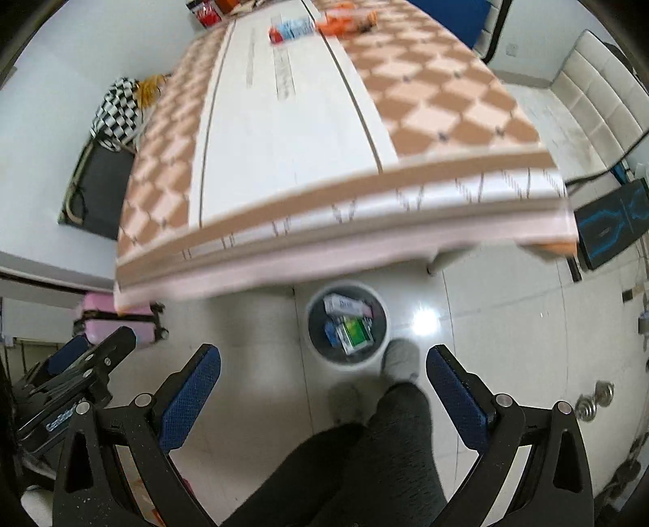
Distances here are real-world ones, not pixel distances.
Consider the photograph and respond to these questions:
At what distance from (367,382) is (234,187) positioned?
2.645 ft

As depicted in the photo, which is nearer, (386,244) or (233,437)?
(386,244)

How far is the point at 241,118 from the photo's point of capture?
29.1 centimetres

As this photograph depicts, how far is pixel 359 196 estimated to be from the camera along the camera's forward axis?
0.744 feet

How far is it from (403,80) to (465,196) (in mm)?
184

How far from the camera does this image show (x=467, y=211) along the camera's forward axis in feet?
0.661

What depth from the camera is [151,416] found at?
5.9 centimetres

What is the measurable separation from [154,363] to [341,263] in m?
1.391

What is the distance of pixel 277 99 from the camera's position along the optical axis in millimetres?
282

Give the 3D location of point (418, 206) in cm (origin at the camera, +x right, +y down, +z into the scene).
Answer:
(8.7, -6.2, 21.1)

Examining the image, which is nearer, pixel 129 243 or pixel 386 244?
pixel 386 244

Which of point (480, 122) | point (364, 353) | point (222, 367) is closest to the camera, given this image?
point (480, 122)

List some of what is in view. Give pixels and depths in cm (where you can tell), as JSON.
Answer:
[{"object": "grey shoe", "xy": [400, 358], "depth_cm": 78.4}, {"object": "bin", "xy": [377, 307], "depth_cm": 68.4}, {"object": "green box", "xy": [357, 329], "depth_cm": 71.8}, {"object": "red-and-blue packet", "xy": [292, 28]}, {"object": "white carton", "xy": [345, 304], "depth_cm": 73.3}, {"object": "orange packet", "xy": [345, 16]}]

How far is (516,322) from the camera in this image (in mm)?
726

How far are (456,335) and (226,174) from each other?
85.6cm

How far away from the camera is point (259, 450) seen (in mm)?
883

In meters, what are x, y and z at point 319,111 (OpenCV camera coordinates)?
(-0.005, -0.198, 0.258)

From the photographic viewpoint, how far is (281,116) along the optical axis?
0.272 meters
